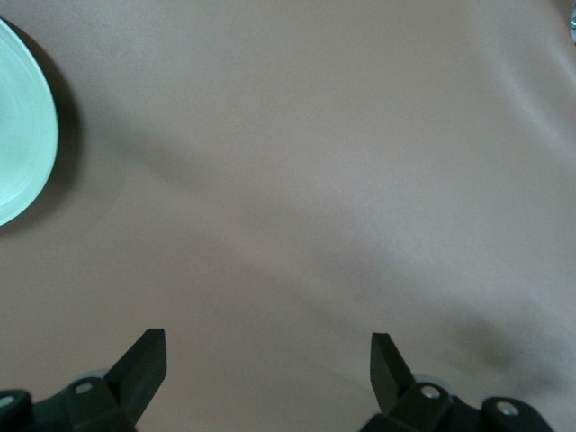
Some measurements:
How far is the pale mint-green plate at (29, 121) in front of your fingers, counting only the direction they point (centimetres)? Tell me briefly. About 13.9 cm, forward only.
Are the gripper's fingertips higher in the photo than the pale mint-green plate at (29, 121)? No.
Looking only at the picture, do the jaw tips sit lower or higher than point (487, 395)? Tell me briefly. In the picture, the jaw tips appear higher than point (487, 395).
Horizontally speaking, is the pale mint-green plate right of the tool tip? no
